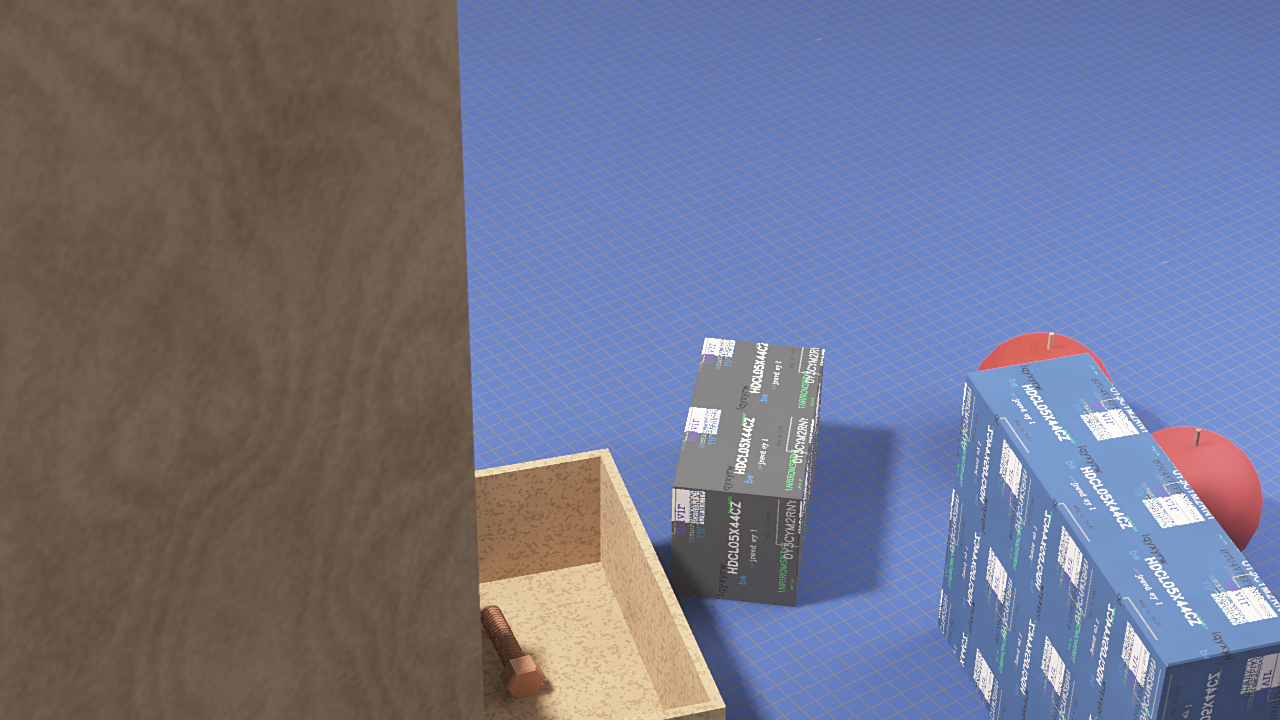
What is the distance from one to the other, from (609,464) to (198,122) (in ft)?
2.542

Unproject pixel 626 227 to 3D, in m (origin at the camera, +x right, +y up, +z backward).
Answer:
(-0.009, 0.087, -1.542)

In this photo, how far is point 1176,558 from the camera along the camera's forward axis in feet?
3.351

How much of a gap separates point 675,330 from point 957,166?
28.0 cm

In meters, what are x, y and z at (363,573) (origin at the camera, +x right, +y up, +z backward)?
(-0.065, -0.050, -0.551)

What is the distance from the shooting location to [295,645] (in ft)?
1.771

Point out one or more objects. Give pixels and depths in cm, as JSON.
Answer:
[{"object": "box", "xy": [746, 472], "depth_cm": 121.2}]

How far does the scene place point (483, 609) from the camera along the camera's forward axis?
1.210 metres

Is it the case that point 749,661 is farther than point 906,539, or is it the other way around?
point 906,539

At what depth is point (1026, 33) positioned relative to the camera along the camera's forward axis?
1.770 metres

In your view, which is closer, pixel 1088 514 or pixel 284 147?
pixel 284 147

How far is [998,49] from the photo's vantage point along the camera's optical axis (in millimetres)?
1749

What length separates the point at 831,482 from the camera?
1.325 meters

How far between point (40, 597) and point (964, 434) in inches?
29.06

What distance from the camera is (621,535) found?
120.1 cm

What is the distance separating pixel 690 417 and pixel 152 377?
0.793m

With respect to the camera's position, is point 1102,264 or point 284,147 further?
point 1102,264

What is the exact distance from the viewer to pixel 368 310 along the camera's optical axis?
1.688ft
